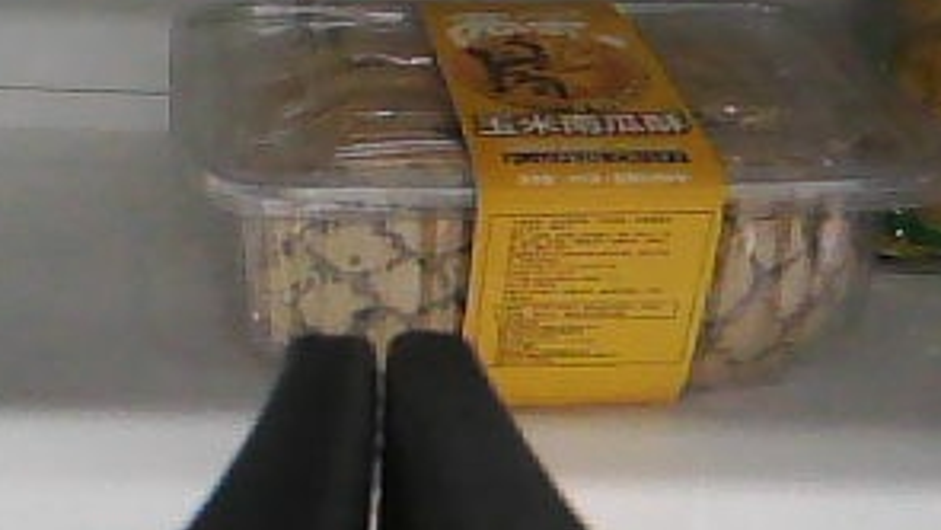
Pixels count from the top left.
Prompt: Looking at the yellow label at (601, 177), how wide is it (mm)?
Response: 72 mm

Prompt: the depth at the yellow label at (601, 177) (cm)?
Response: 45.0 cm

